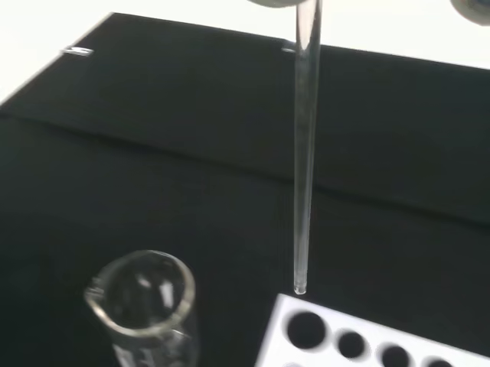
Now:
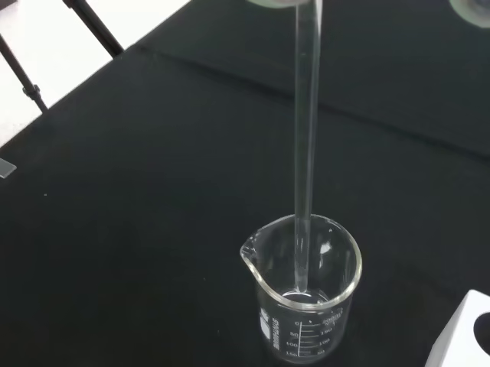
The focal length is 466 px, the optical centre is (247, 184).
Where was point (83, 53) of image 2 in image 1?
out of view
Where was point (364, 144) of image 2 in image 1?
[216, 185]
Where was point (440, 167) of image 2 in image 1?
[278, 197]
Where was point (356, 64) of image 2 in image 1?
[207, 115]
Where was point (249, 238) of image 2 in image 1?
[93, 279]
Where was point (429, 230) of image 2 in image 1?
[270, 252]
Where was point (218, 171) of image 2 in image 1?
[81, 224]
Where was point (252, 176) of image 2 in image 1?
[114, 225]
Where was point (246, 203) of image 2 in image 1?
[109, 251]
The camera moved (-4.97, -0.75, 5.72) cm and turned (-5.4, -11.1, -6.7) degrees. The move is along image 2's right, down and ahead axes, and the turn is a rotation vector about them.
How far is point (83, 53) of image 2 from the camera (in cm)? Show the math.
In image 1: out of view, so can't triangulate
Estimated depth ≈ 108.4 cm
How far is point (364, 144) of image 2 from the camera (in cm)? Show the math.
In image 1: (216, 185)
Lens distortion: small
Corrected for the turn = (216, 185) rotated by (5.4, 11.1, 6.7) degrees = (309, 142)
Disparity in x = 309 − 364 = -55 px
Pixels from centre = 309 − 247 = 62 px
Depth = (focal length × move right − pixels from centre × move ahead) ÷ disparity = (466 × (-4.97) − 62 × 5.72) ÷ (-55) = (-2316.02 − 354.64) ÷ (-55) = -2670.66 ÷ (-55) = 48.6 cm
